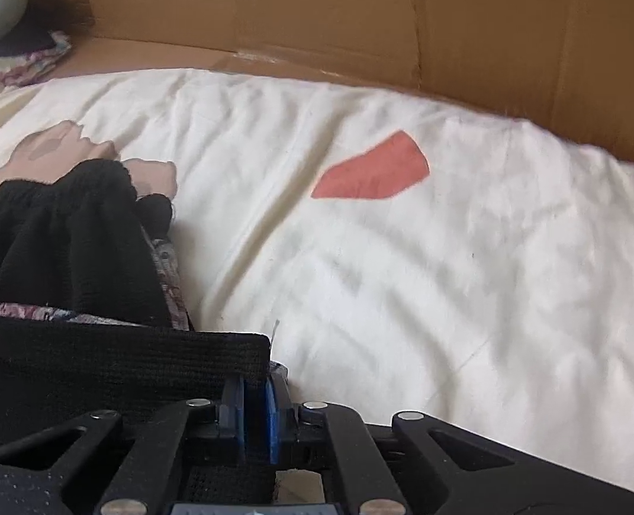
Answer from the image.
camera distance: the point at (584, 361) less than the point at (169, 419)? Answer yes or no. no
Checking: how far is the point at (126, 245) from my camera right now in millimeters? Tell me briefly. Depth: 195 mm.
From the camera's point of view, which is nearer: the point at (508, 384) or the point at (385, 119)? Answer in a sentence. Pretty sure it's the point at (508, 384).
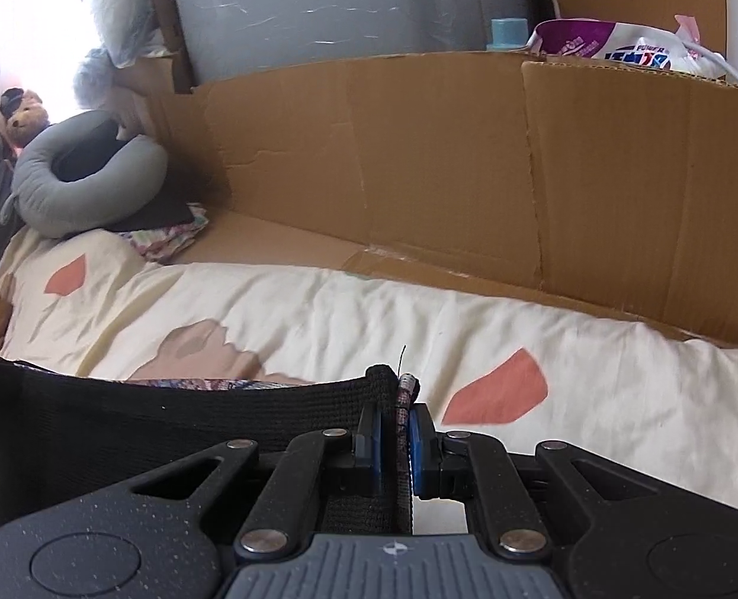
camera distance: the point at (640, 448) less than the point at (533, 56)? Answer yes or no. yes
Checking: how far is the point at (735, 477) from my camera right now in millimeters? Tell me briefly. Depth: 182 mm.
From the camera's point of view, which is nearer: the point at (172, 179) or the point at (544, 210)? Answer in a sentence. Pretty sure it's the point at (544, 210).
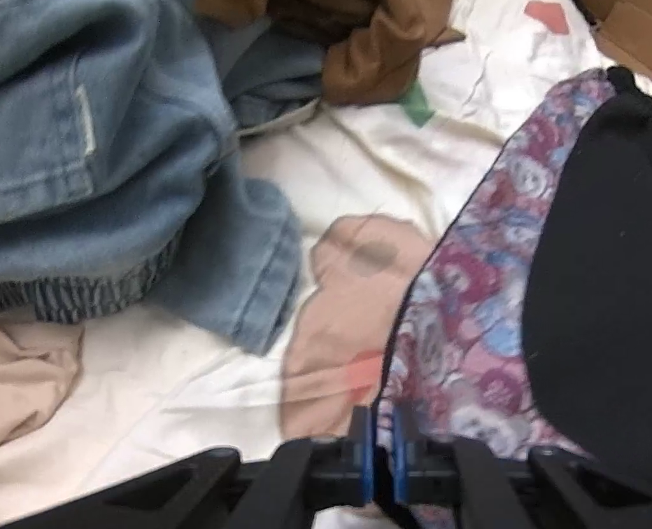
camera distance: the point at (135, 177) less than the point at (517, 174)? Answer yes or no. yes
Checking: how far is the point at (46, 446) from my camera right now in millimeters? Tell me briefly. Depth: 167 mm.
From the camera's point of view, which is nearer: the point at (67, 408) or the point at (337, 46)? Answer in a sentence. Pretty sure it's the point at (67, 408).
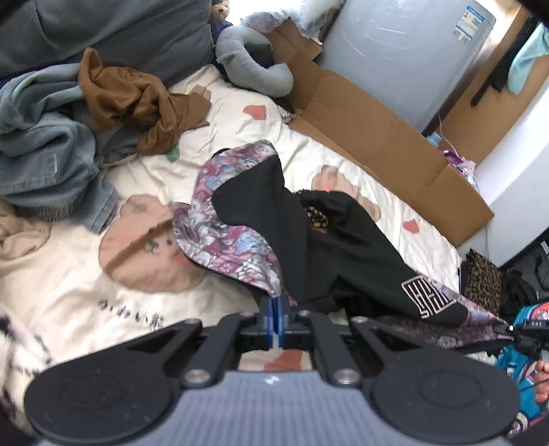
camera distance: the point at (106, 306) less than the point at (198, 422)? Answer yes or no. no
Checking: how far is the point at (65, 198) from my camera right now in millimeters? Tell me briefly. Depth: 263 mm.
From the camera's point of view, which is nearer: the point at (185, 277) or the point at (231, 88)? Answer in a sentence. Pretty sure it's the point at (185, 277).
